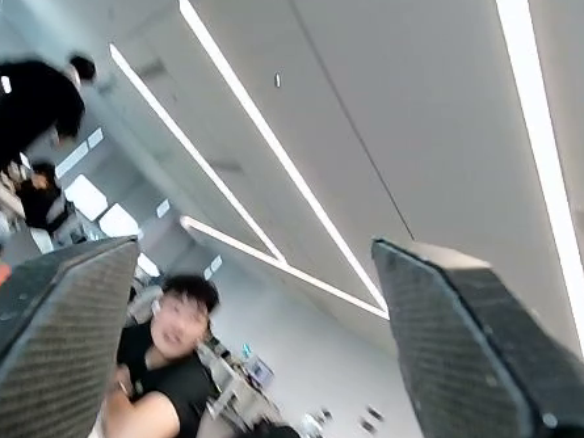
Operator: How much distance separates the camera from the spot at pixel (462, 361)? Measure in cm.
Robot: The spot at pixel (462, 361) sits 6.5 centimetres from the camera.
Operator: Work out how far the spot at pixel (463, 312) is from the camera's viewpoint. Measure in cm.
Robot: From where the picture was taken, the spot at pixel (463, 312) is about 6.4 centimetres away.
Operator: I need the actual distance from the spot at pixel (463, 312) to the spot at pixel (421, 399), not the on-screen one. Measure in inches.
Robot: The distance separating the spot at pixel (463, 312) and the spot at pixel (421, 399) is roughly 1.0 inches.
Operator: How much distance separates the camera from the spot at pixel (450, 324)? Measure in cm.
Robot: The estimated depth of the spot at pixel (450, 324) from the camera is 6.8 centimetres.
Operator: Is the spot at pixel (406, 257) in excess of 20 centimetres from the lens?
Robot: No
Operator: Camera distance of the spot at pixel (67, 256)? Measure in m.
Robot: The z-distance from the camera to the spot at pixel (67, 256) is 0.070 metres.
